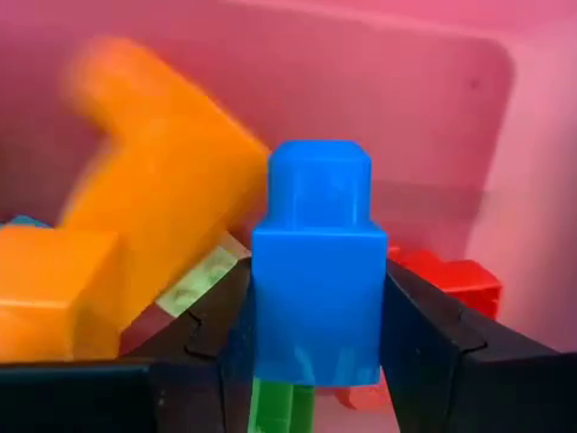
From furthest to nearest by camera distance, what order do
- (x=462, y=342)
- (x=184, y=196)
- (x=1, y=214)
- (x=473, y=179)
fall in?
(x=473, y=179) → (x=1, y=214) → (x=184, y=196) → (x=462, y=342)

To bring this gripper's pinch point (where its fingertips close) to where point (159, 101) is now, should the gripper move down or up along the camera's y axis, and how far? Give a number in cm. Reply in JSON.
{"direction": "up", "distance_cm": 4.9}

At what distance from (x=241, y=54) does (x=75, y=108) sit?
0.059 metres

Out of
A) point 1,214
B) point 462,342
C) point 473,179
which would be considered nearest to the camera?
point 462,342

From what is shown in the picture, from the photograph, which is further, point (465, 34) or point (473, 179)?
point (473, 179)

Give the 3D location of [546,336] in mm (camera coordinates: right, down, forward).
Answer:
(129, 60, 195)

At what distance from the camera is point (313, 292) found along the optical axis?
0.088 meters

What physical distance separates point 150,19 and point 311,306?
0.104 meters

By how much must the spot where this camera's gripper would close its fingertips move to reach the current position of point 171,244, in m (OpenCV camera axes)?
(-0.042, -0.010, 0.000)

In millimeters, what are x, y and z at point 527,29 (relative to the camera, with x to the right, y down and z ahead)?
(88, -69, 144)

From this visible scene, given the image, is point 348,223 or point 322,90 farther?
point 322,90

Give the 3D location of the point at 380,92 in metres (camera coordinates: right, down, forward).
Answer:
(0.034, -0.046, 0.145)

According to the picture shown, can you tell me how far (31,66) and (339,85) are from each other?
10.3 centimetres

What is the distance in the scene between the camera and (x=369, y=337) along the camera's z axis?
0.298ft

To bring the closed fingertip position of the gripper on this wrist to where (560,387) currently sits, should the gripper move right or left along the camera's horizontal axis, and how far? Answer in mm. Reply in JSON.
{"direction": "right", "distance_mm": 20}

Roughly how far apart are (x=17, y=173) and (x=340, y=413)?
17.6 centimetres

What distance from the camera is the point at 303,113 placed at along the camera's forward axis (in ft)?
0.468

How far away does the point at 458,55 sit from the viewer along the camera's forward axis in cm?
14.4

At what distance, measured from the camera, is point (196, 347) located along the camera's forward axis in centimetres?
6.1

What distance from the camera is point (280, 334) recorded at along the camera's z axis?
3.52 inches

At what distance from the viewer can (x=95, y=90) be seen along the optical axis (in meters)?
0.102

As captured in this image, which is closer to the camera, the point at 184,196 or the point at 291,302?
the point at 291,302

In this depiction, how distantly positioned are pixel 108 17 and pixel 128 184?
6.1cm

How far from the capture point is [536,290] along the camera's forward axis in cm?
18.5

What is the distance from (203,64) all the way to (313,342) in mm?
97

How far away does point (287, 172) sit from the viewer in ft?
0.295

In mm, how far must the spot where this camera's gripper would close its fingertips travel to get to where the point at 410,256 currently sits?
64
